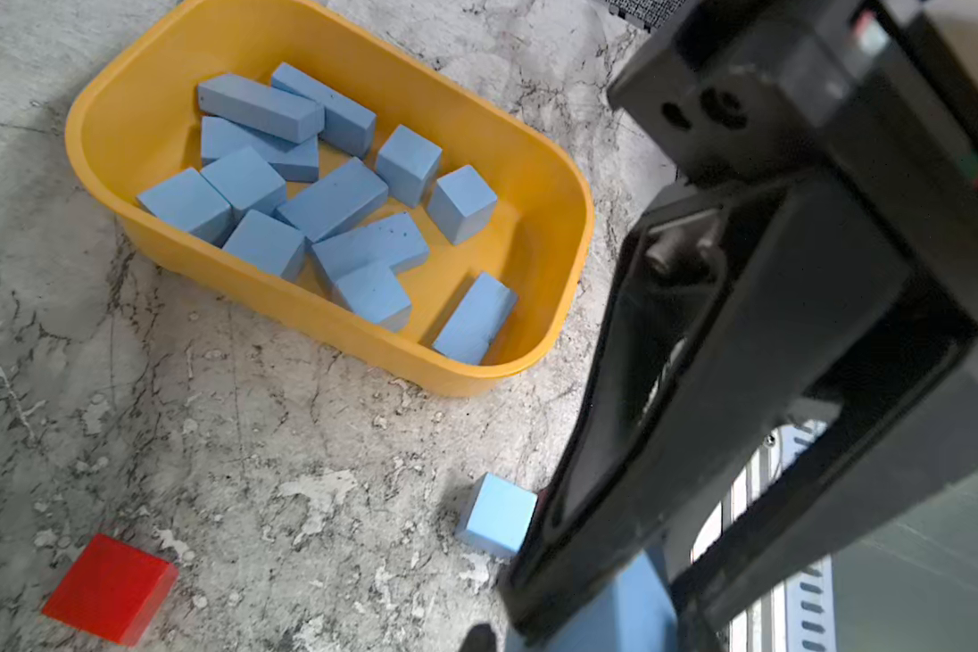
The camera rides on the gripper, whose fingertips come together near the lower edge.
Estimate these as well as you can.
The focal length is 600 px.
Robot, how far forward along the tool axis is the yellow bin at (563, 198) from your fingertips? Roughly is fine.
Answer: Approx. 30 cm.
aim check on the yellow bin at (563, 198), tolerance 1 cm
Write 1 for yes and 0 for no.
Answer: 0
